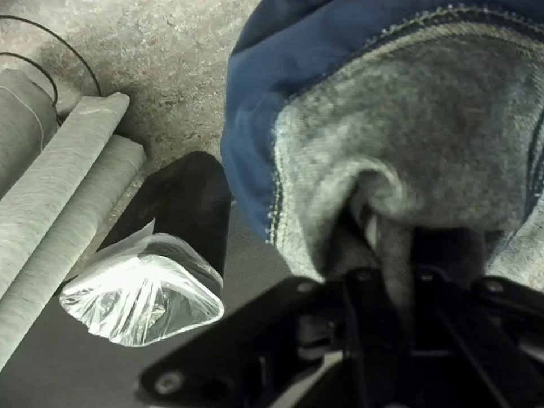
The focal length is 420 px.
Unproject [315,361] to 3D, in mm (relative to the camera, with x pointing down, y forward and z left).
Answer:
(47, 123, -13)

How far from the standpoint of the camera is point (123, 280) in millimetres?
1109

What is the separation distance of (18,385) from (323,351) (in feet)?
10.219

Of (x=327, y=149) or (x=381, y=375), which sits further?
(x=327, y=149)

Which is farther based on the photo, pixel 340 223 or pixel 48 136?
pixel 48 136

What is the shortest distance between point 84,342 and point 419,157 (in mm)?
2448

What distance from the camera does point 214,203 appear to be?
1303 mm

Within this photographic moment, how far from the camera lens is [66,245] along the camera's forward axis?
3.134 feet

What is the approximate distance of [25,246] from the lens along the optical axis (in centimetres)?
82.5

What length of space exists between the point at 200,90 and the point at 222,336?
1.268m

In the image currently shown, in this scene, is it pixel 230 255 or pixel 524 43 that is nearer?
pixel 524 43

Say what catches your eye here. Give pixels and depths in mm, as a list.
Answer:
- navy-and-grey garment [447, 142]: 136 mm

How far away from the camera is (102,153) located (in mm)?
1205

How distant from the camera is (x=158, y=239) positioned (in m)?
1.030

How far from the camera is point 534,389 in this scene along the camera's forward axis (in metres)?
0.072

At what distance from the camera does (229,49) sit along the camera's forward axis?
119.7 centimetres

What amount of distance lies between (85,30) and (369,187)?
130.4 cm

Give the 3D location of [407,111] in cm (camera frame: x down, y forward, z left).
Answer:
(-3.1, 13.8, -4.6)
